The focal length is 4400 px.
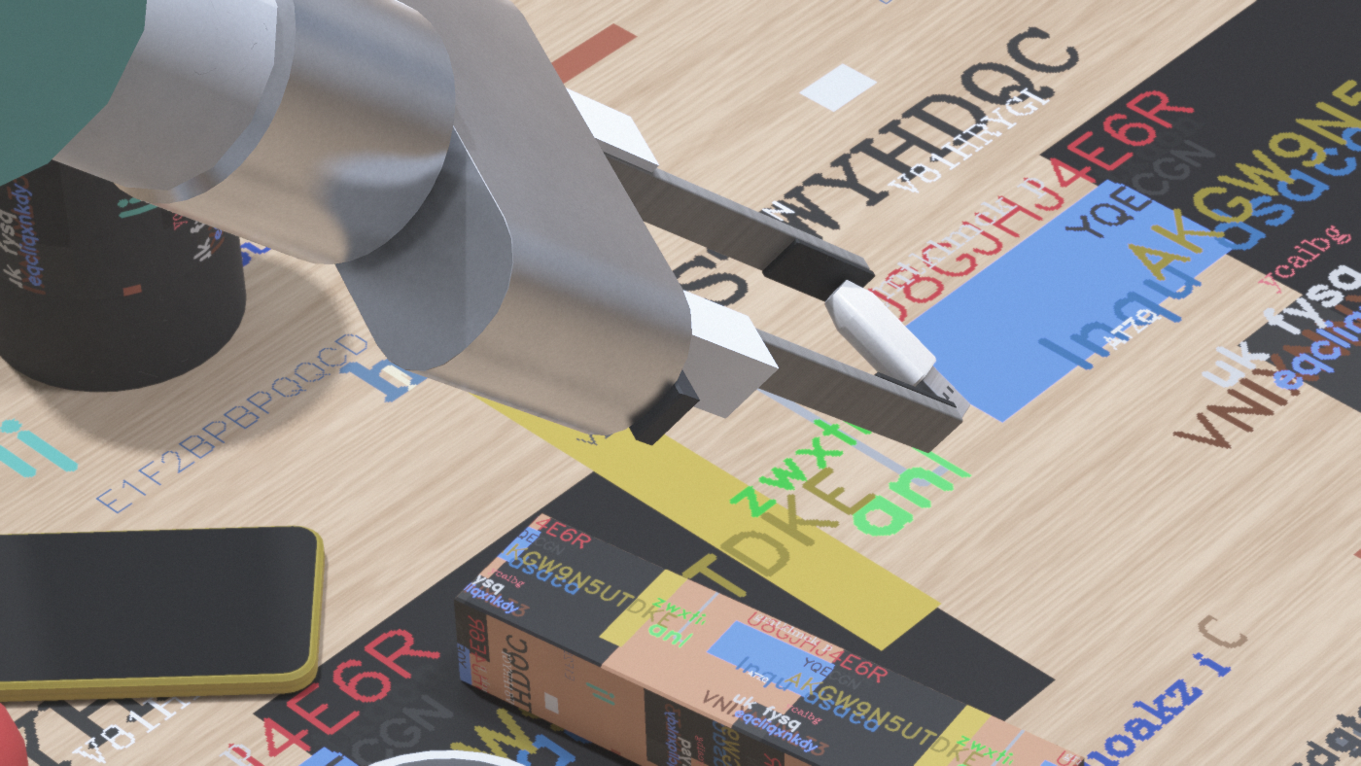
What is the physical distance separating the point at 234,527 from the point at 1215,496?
31.2cm

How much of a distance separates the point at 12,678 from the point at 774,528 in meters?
0.244

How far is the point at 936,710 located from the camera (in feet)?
4.210

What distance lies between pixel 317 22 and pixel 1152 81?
843mm

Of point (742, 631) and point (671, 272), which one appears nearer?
point (671, 272)

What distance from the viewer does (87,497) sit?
1.416 meters

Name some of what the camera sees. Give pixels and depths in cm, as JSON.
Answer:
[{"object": "plug", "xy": [888, 342], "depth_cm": 92.7}]

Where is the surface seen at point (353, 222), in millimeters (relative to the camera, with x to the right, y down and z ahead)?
(-58, -29, 782)

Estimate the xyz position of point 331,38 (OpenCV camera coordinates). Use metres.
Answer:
(-0.060, -0.060, 0.763)

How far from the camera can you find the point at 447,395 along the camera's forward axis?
145.0 centimetres

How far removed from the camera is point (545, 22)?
63.24 inches

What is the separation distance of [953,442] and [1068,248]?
108mm

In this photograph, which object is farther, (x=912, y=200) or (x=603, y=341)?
(x=912, y=200)

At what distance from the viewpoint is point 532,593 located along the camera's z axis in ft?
4.348

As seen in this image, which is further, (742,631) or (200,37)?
(742,631)

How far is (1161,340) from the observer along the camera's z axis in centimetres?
146.2

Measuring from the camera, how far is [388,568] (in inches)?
54.62

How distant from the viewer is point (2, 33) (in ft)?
2.286
